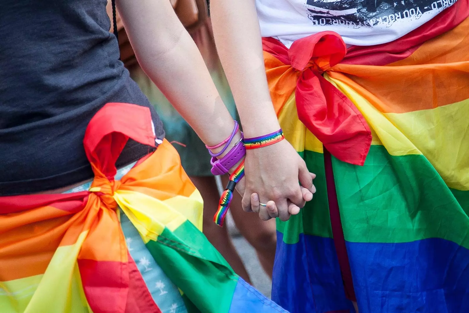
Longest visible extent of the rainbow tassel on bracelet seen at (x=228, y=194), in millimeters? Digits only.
103
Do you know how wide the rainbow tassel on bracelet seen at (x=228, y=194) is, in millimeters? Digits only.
16
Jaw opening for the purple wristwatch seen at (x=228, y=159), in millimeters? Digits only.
19
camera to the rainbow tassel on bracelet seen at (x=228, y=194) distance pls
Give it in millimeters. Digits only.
1052
